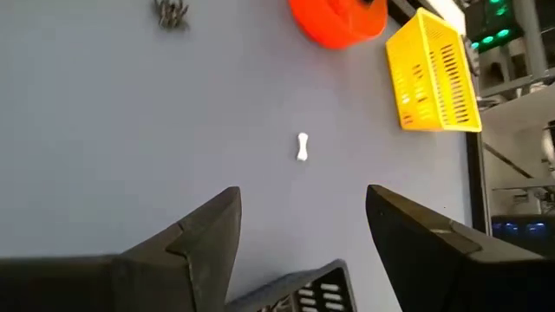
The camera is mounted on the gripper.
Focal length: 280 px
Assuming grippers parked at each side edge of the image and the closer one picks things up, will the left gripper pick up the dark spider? yes
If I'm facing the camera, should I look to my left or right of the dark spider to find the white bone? left
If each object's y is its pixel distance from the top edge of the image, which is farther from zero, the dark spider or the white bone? the white bone
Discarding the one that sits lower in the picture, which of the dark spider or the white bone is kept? the dark spider
